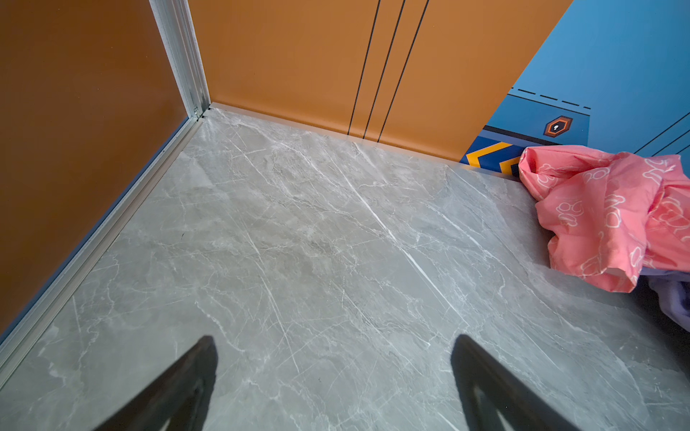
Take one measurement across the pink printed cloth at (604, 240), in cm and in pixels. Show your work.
Actual span ≈ 23.7 cm
Edge pixels: (604, 152), (604, 289)
Span in the image = 289 - 152 = 137 px
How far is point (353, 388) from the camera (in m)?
0.276
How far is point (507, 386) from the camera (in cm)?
6.8
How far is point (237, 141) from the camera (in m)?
0.466
